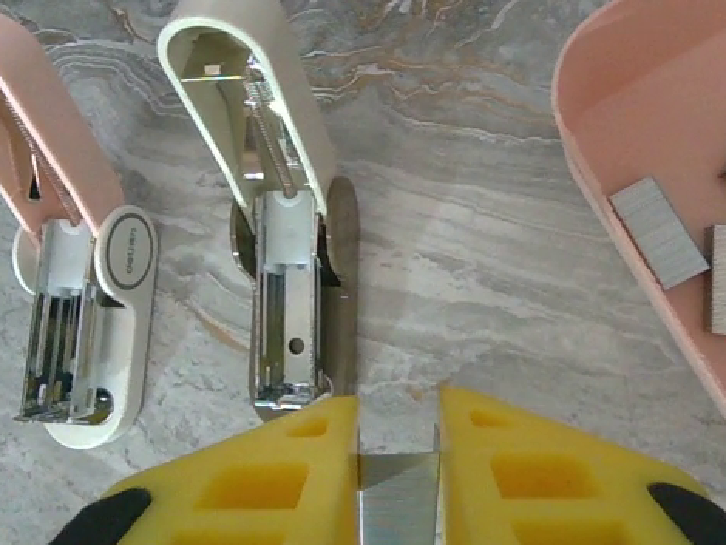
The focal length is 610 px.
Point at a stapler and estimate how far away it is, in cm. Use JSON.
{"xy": [84, 244], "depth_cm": 16.0}
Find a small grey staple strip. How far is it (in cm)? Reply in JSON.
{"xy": [649, 218], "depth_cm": 15.1}
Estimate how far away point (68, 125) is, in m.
0.143
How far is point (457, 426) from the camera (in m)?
0.078
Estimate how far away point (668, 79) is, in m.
0.160
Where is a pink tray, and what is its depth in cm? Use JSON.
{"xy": [671, 77], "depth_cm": 16.0}
